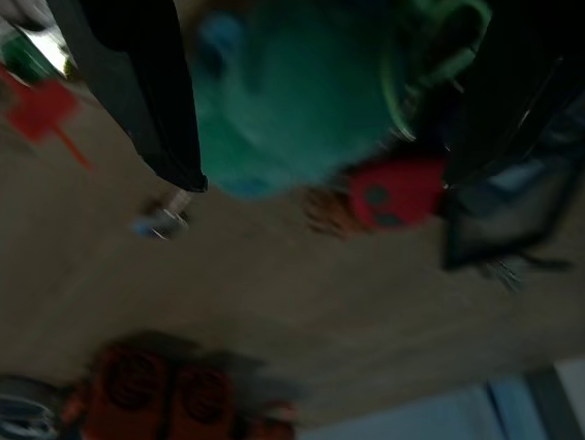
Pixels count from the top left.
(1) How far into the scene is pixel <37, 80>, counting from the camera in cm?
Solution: 17.6cm.
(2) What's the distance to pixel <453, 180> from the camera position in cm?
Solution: 10.6cm.
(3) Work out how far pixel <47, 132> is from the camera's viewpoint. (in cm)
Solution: 19.9cm.
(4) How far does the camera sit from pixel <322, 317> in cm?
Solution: 37.4cm.
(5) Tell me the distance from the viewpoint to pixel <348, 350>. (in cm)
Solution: 43.8cm.
